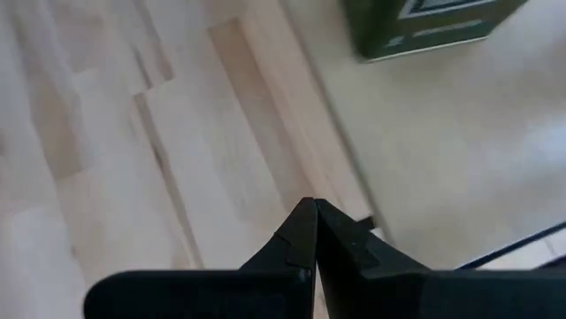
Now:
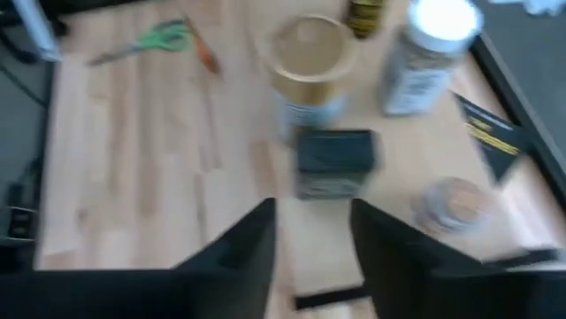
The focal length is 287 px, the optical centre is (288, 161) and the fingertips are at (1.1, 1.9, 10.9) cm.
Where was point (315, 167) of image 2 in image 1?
out of view
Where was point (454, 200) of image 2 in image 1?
out of view
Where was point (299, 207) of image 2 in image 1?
[360, 74]
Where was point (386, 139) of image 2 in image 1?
out of view
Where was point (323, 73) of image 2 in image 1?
out of view
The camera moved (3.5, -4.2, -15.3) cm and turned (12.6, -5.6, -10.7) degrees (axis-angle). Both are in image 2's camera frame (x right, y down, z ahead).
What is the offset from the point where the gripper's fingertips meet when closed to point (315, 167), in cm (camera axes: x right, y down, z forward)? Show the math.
Same point in image 1: out of view, so can't triangulate
Depth ≈ 18.9 cm
Right of the camera = (x − centre x) × depth / focal length = (315 − 288) × 18.9 / 287 = 1.8 cm
Down from the camera = (y − centre y) × depth / focal length = (167 − 161) × 18.9 / 287 = 0.4 cm
Offset = (right, down, depth) − fingertips = (1.8, 0.4, 18.9) − (1.1, 1.9, 10.9) = (0.7, -1.5, 8.0) cm
Between the fingers? no
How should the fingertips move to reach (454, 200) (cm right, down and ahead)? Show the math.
Same point in image 1: out of view, so can't triangulate
Depth ≈ 22.8 cm
Right of the camera ≈ 13.3 cm
Down from the camera ≈ 3.2 cm
Offset = (right, down, depth) − fingertips = (13.3, 3.2, 22.8) − (1.1, 1.9, 10.9) = (12.2, 1.3, 11.9) cm
Between the fingers? no
